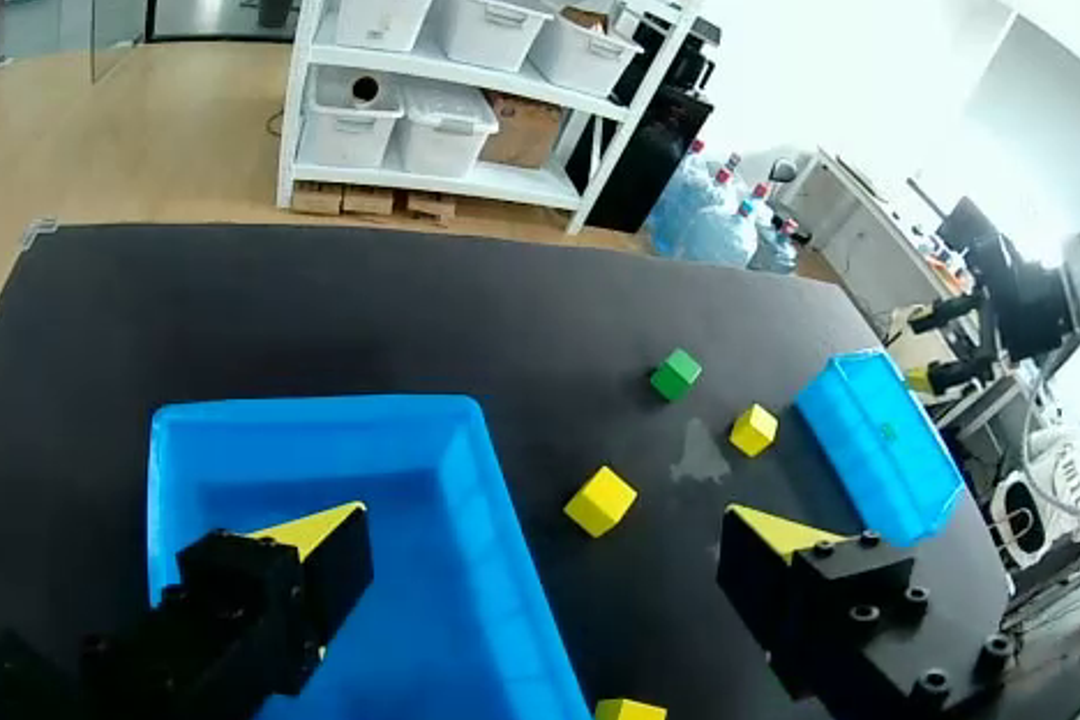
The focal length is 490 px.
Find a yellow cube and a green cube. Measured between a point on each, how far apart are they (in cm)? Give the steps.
Yellow cube: at (605, 497), depth ≈ 29.4 cm
Green cube: at (677, 372), depth ≈ 40.5 cm
Gap across the image ≈ 10.3 cm
Depth gap = 40.5 − 29.4 = 11.1 cm
Straight-line distance = √(gap across the image² + depth gap²) = √(10.3² + 11.1²) = 15.1 cm
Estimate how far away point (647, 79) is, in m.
1.454
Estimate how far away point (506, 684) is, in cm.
21.3
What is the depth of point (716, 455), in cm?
39.5
